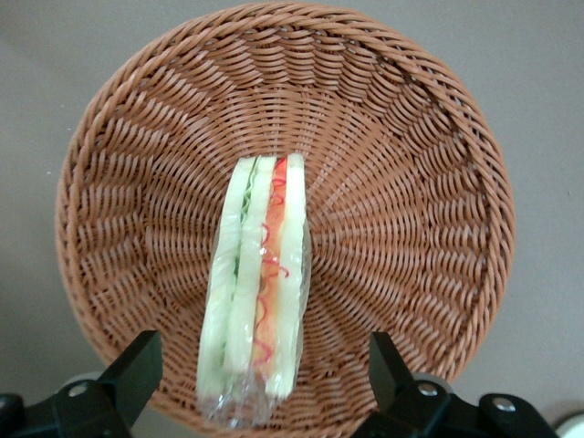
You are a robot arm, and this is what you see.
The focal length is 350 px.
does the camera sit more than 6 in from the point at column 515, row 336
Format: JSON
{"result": true}

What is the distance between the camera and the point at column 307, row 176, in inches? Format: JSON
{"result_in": 10.4}

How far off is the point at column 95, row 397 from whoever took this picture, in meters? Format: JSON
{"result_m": 0.102}

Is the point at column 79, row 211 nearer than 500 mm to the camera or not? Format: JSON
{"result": true}

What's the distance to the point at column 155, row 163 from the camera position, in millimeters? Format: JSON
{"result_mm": 265}

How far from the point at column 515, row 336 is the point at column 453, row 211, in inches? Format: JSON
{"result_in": 5.4}

